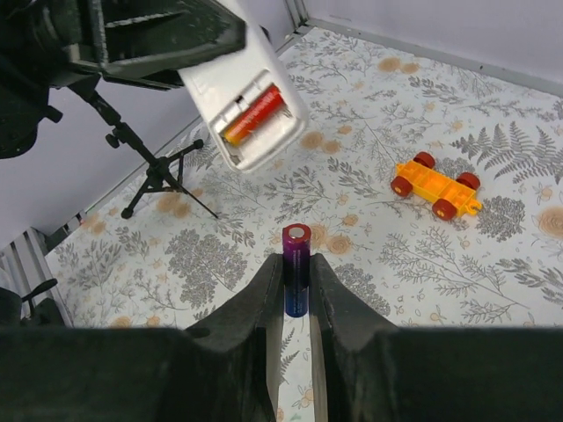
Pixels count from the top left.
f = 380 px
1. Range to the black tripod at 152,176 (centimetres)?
60.9cm
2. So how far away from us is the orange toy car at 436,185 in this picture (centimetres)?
46.3cm
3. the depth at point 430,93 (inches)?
23.1in
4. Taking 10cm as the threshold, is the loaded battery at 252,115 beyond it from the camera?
Yes
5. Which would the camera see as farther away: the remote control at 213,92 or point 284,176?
Point 284,176
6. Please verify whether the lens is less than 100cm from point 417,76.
Yes
